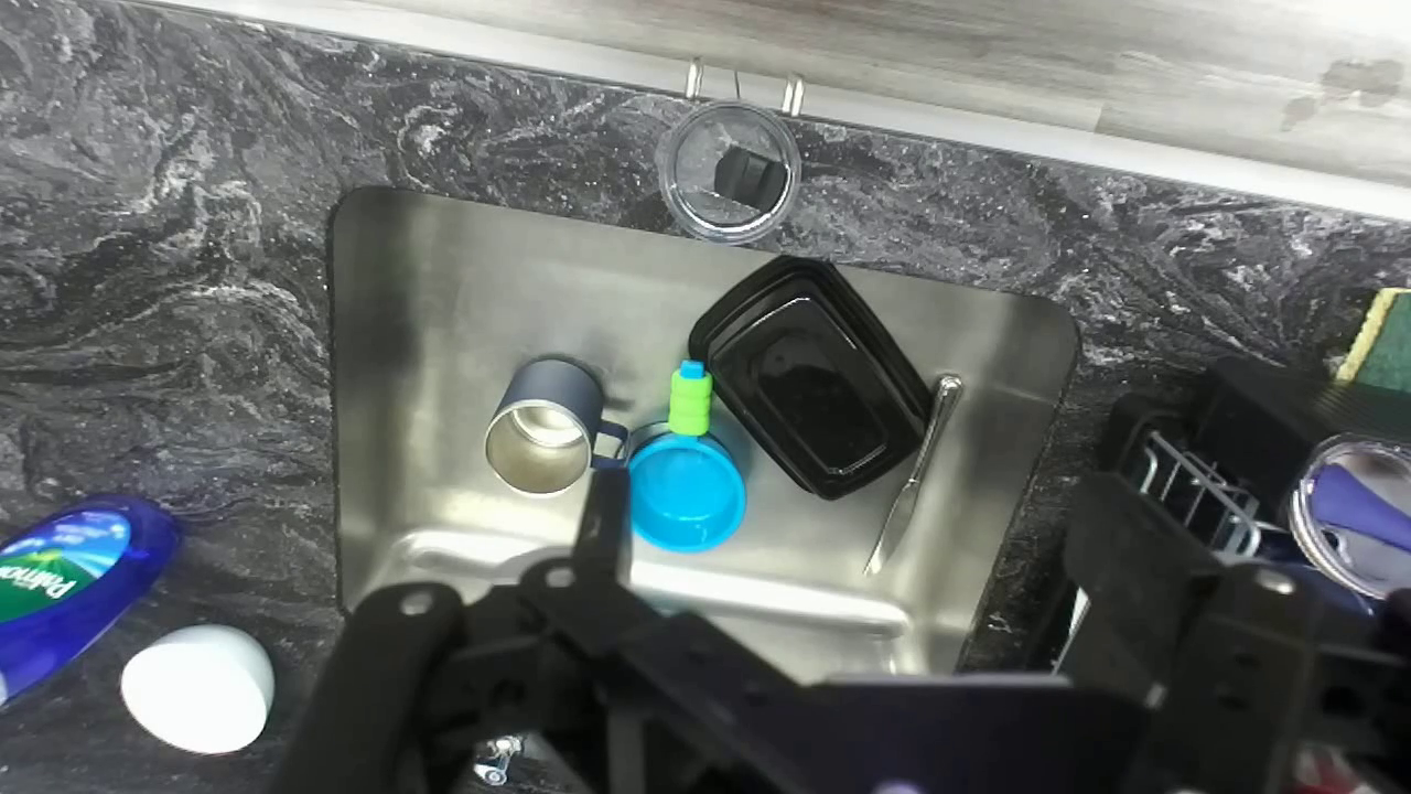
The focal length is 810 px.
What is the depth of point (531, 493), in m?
0.700
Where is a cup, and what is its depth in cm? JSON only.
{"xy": [546, 422], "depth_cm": 72.8}
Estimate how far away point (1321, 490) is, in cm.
45.4
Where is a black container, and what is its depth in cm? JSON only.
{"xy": [820, 387], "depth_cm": 69.4}
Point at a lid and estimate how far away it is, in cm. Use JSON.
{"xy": [728, 156], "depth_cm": 50.7}
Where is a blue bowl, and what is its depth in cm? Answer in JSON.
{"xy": [688, 483], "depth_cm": 77.3}
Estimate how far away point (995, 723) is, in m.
0.089
